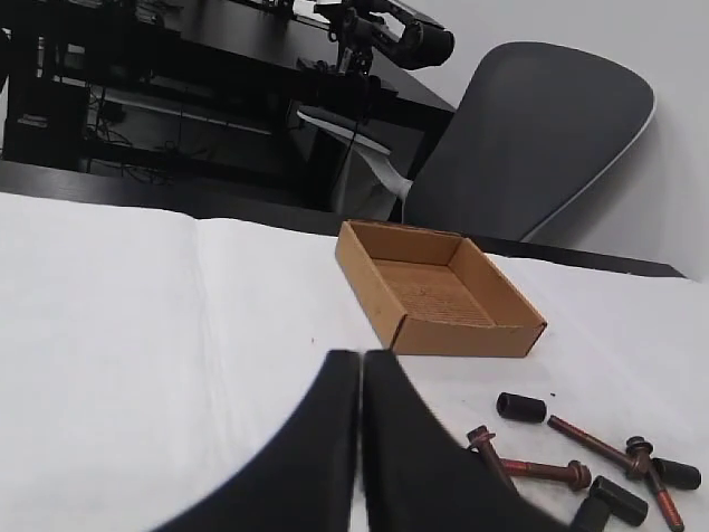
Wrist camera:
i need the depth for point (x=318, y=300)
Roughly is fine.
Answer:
~48 cm.
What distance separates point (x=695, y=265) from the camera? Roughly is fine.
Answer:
~90 cm.
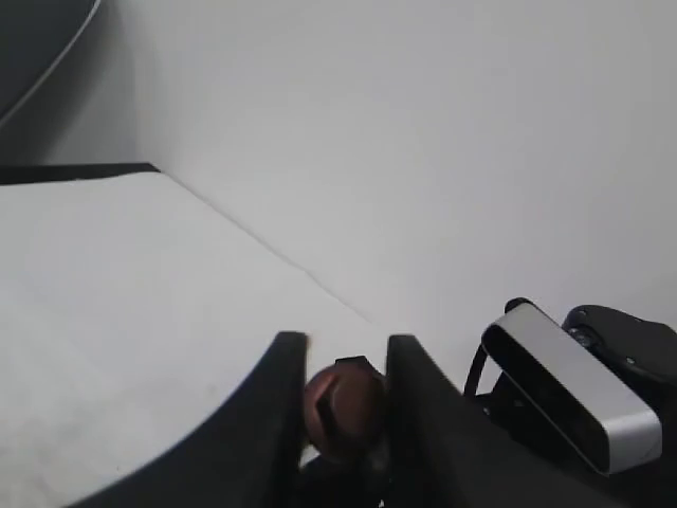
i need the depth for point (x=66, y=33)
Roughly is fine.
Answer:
~78 cm.
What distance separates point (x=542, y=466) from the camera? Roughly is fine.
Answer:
~7 cm.
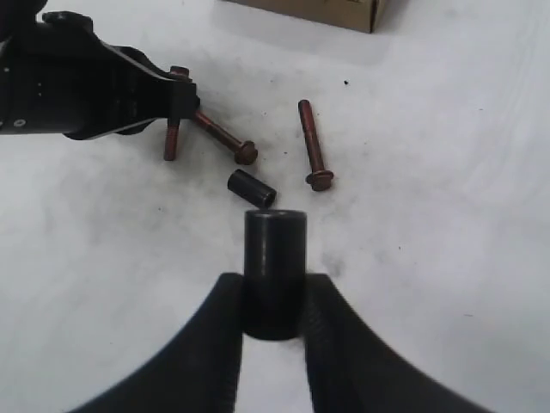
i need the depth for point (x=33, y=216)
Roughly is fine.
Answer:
~36 cm.
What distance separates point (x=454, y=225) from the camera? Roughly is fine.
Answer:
~29 cm.
